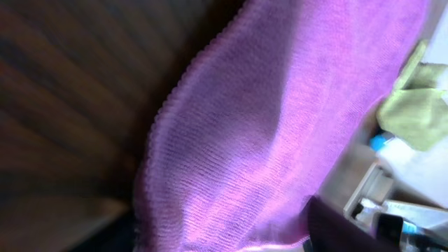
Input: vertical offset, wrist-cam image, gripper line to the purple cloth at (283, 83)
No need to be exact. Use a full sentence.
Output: The up/down offset of the purple cloth from the tool axis, in the gripper frame, is 4 centimetres up.
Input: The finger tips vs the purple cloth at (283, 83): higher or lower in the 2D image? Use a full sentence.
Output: In the 2D image, the finger tips appear lower than the purple cloth at (283, 83).
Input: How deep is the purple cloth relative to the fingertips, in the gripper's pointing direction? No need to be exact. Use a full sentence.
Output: Moving straight along its axis, the tool tip reaches the level of the purple cloth after 5 centimetres.
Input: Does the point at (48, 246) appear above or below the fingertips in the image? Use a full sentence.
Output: The point at (48, 246) appears below the fingertips in the image.
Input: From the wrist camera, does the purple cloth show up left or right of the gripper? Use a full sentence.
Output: Relative to the gripper, the purple cloth is on the right.
